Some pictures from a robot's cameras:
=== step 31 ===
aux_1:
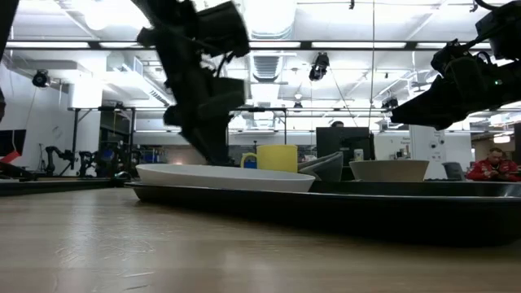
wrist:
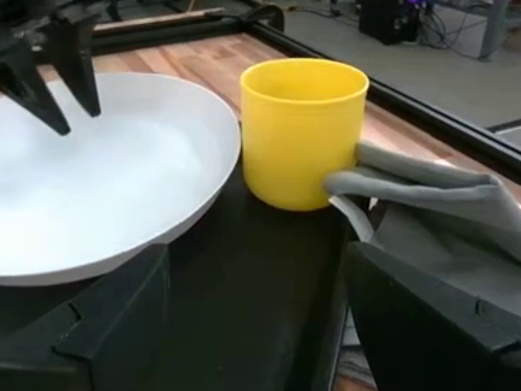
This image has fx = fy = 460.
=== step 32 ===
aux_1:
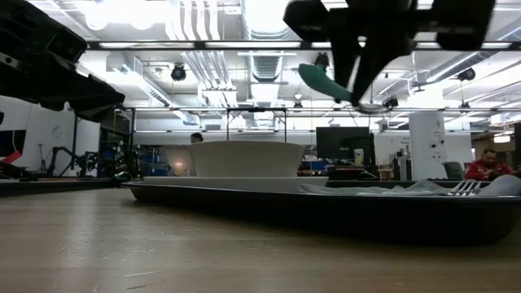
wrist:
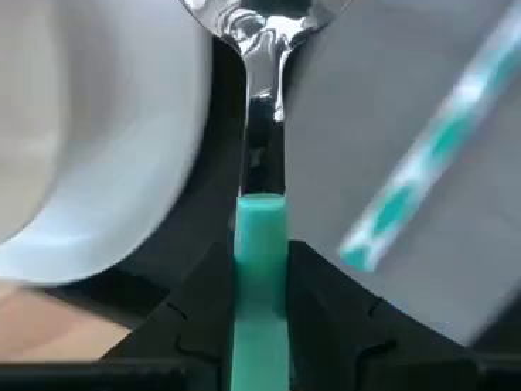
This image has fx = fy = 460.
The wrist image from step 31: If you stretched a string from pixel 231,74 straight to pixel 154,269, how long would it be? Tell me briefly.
approx 20.9 in

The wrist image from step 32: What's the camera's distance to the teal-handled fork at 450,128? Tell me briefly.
Maybe 7.5 in.

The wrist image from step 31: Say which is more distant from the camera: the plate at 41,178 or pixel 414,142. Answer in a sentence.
Pixel 414,142 is more distant.

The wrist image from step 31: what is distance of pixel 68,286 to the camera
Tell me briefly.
About 10.8 in.

